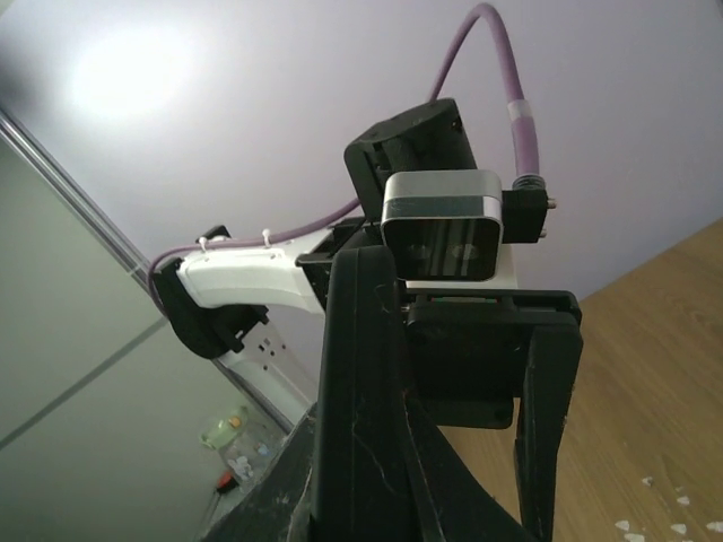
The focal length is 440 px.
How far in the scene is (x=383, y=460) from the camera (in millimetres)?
67

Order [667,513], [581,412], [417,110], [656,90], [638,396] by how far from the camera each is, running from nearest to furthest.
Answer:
[417,110] < [667,513] < [638,396] < [581,412] < [656,90]

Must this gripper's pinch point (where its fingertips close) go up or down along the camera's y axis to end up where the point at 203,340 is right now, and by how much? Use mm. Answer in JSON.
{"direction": "down", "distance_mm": 40}

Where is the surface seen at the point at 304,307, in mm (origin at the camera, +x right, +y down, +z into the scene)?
(-49, 29, 368)

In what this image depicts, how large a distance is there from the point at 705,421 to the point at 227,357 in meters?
0.508

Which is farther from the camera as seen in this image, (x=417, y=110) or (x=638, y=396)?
(x=638, y=396)

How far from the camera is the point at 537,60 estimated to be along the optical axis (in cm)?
67.9

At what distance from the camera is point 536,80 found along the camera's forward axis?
69.0 cm

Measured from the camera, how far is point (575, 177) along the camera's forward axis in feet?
2.415

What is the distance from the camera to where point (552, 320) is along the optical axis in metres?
0.179

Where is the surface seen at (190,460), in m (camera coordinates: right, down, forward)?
(-0.398, 0.431, 1.010)

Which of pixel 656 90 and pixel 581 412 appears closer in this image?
pixel 581 412

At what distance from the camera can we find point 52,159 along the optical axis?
30.71 inches

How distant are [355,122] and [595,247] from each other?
0.470 meters

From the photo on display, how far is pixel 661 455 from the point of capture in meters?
0.447

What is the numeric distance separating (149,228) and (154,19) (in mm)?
348

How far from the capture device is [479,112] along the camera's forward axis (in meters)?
0.708

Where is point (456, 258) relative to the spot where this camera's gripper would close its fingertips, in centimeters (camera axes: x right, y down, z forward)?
(3.6, -3.9, 7.5)

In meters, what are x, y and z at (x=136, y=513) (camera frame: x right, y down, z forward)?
(-0.554, 0.587, 1.067)

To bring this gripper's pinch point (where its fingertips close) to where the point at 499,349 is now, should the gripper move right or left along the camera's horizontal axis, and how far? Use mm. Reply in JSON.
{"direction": "right", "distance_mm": 57}

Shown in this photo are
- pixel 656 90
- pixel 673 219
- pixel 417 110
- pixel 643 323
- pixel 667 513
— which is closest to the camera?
pixel 417 110

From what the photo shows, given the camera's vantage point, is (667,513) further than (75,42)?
No

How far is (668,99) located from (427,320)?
74.0cm

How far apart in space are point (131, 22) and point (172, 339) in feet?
1.901

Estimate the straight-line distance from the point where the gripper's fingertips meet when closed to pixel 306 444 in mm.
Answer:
28

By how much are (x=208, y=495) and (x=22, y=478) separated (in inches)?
17.55

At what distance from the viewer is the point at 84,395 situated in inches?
37.84
